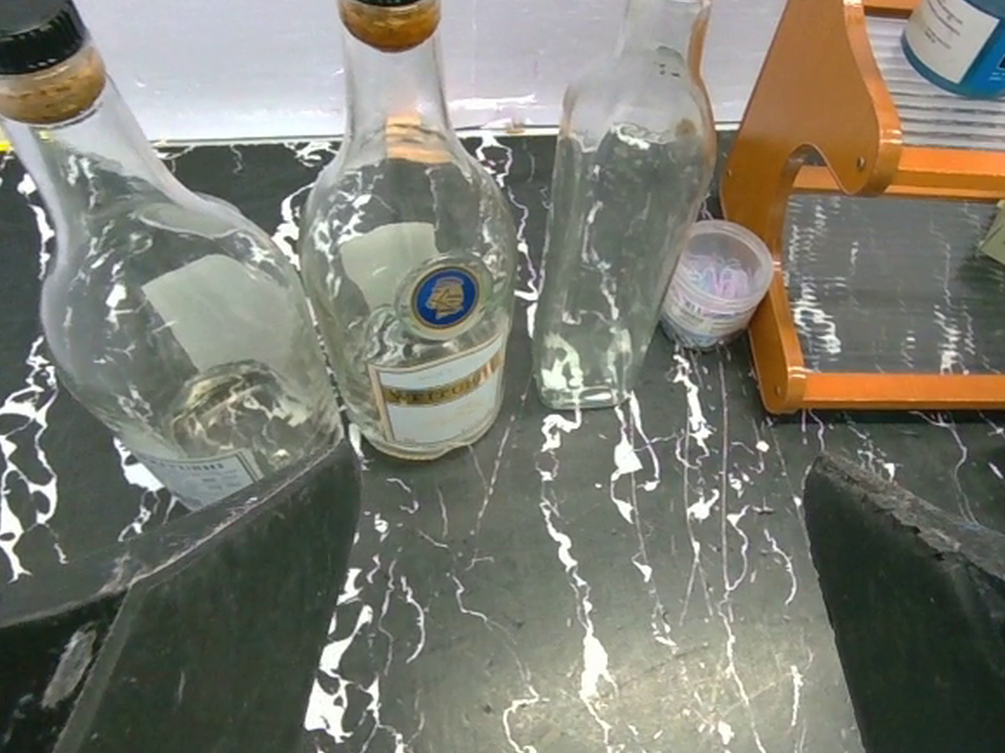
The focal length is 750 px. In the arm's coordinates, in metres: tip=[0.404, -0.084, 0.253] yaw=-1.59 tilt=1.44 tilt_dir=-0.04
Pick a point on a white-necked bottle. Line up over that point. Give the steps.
White-necked bottle: pixel (405, 219)
Going straight down, the gripper lands at: (510, 678)
Gap right in the picture ≈ -0.053 m
Gap up in the picture ≈ 0.120 m
Picture right, in the arm's axes = (cos(yaw), sin(yaw)) = (cos(-1.59), sin(-1.59)) = (-0.019, -1.000)
Picture up, in the arm's axes = (-sin(yaw), cos(yaw)) = (1.000, -0.019)
Move = gap right × picture right + gap up × picture up = -0.053 × (-0.019, -1.000) + 0.120 × (1.000, -0.019) = (0.121, 0.051) m
Target = tip + move = (0.404, -0.084) + (0.121, 0.051) = (0.525, -0.033) m
Length of the move = √(0.121² + 0.051²) = 0.131 m
Lined up already (within 0.02 m)? 0.131 ≥ 0.02, so no
